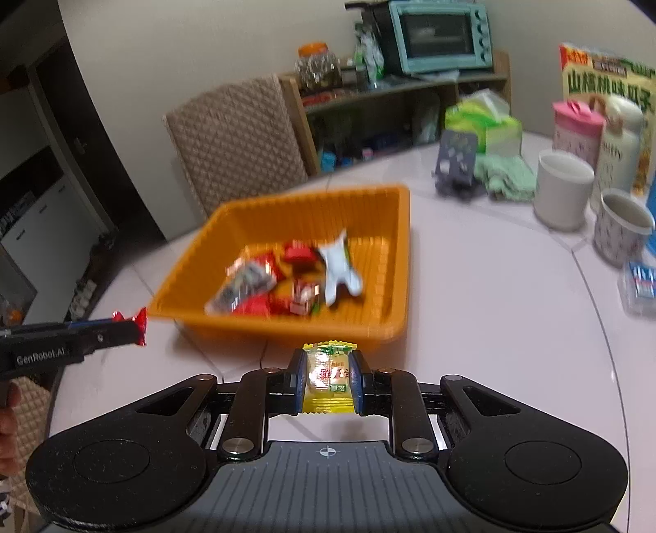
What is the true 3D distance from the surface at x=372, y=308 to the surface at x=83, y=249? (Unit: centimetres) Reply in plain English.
distance from the surface at x=372, y=308 to the surface at x=83, y=249 is roughly 292.9 centimetres

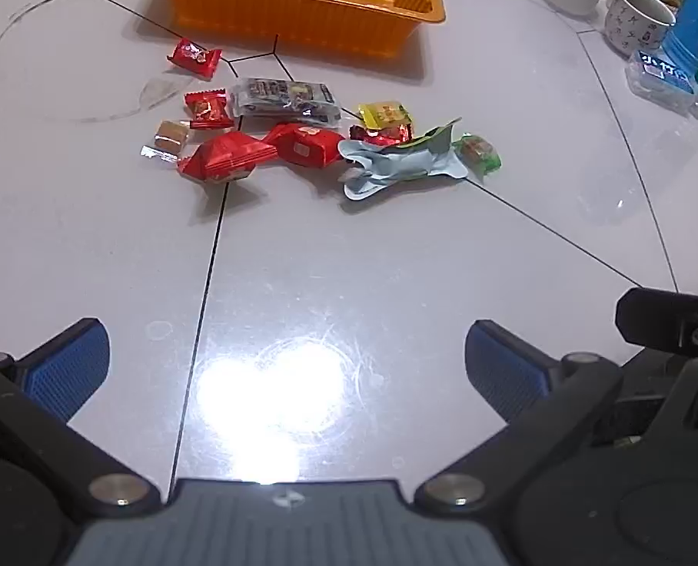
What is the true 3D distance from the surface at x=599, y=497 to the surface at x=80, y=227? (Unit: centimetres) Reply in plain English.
distance from the surface at x=599, y=497 to the surface at x=80, y=227 is roughly 37.5 centimetres

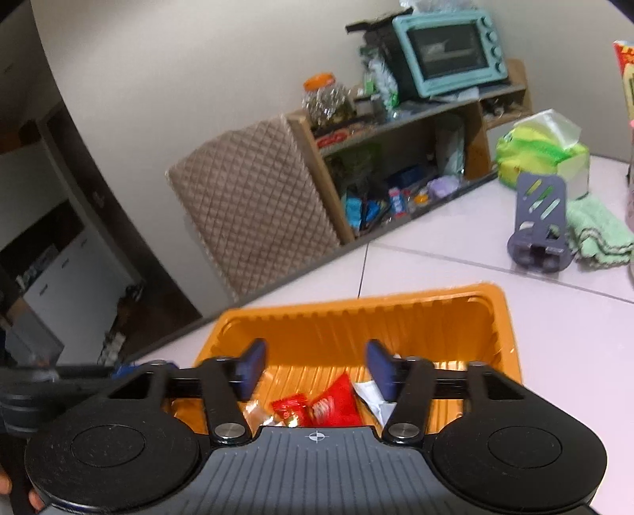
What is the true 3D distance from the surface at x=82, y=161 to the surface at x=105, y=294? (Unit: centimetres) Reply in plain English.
distance from the surface at x=82, y=161 to the surface at x=105, y=294 is roughly 132.4 centimetres

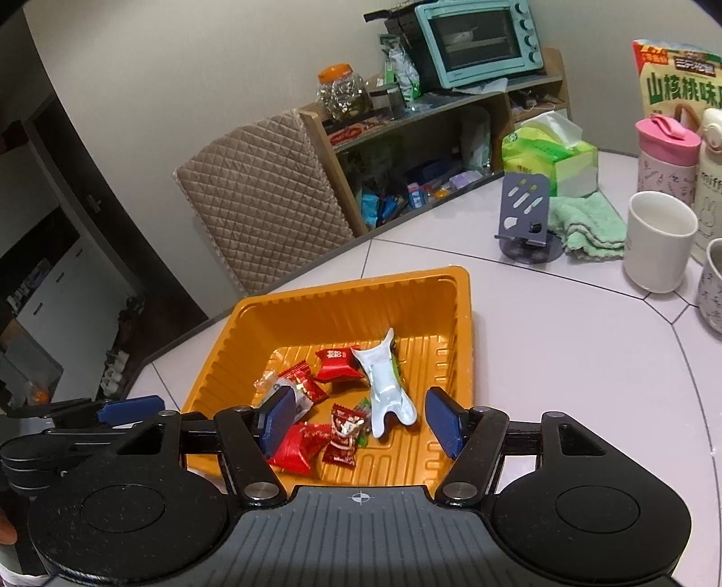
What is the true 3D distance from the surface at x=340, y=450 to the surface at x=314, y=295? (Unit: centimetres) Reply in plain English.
distance from the surface at x=340, y=450 to the surface at x=314, y=295 is roughly 16.4 centimetres

